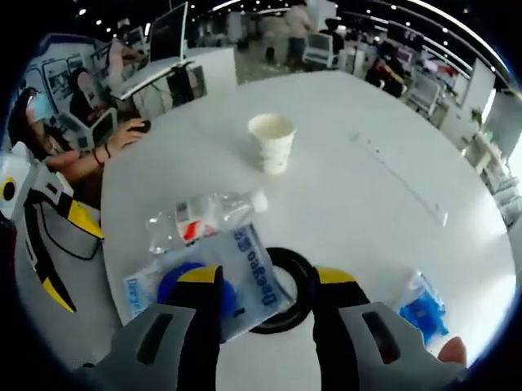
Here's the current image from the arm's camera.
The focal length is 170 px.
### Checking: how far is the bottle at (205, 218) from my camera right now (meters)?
approximately 0.188 meters

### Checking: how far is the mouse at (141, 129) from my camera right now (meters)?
approximately 0.379 meters

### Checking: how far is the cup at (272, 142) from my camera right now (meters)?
approximately 0.228 meters

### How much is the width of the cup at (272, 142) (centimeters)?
approximately 5.3 centimeters

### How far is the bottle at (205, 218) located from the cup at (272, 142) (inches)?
approximately 5.2 inches

